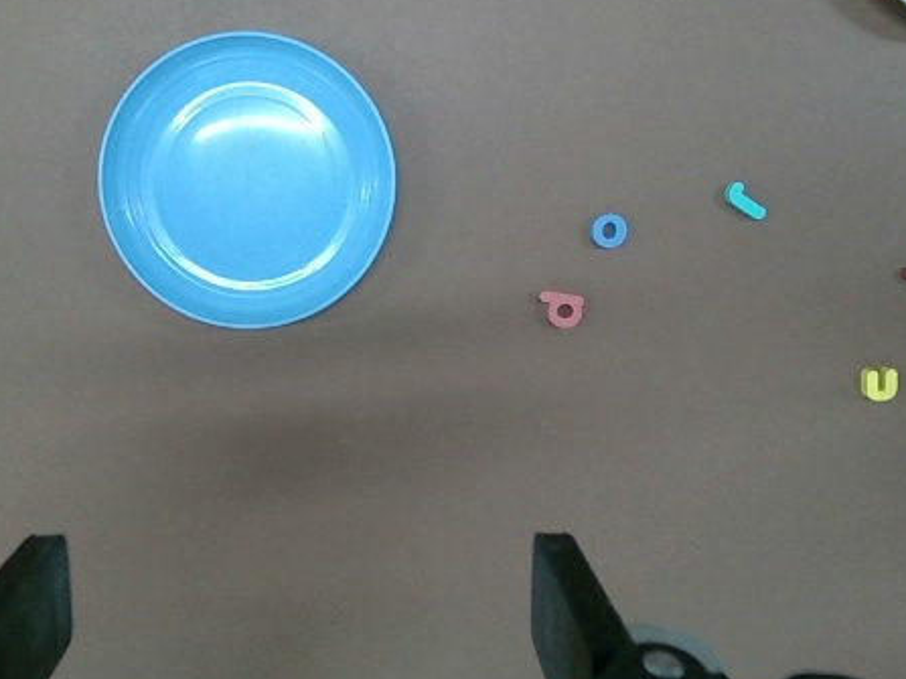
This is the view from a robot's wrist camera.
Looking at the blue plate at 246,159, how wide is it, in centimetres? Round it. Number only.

20

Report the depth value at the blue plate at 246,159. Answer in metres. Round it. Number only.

0.54

